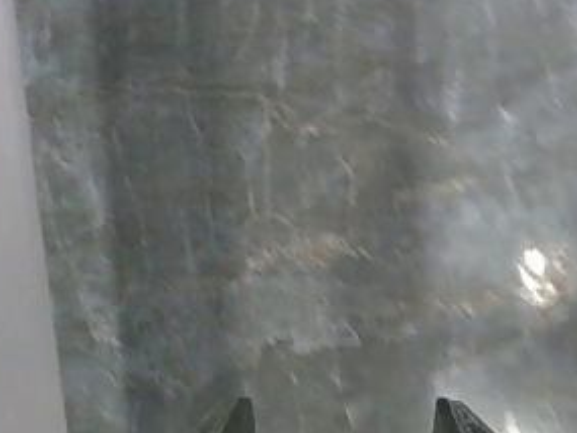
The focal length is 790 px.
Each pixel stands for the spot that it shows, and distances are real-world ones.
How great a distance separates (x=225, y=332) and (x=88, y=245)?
58mm

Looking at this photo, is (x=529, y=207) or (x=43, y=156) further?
(x=43, y=156)

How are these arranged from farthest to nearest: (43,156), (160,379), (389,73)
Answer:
1. (43,156)
2. (160,379)
3. (389,73)

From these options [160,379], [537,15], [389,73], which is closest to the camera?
[537,15]

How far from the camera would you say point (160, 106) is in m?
0.225

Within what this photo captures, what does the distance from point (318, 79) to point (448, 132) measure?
0.120 ft

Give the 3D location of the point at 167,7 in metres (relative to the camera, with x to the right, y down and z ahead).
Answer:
(-0.032, -0.055, 0.222)

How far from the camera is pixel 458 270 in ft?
0.567

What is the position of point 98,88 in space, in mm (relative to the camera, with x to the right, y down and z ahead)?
(-54, -36, 239)

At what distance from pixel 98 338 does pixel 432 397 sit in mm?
114

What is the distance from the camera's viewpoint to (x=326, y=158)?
19.3 centimetres

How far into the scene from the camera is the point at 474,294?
0.560ft

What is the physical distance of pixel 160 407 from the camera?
231 mm

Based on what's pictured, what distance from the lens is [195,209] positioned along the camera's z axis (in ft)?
0.718

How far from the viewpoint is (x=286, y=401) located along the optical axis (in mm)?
203

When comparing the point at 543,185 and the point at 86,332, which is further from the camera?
the point at 86,332

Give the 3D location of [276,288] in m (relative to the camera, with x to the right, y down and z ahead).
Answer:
(-0.003, 0.019, 0.204)

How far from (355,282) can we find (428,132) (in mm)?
39

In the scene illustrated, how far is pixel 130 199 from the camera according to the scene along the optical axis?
234mm

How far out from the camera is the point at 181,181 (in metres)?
0.221

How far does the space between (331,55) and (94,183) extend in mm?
89

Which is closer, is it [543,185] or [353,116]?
[543,185]

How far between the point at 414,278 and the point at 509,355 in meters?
0.028
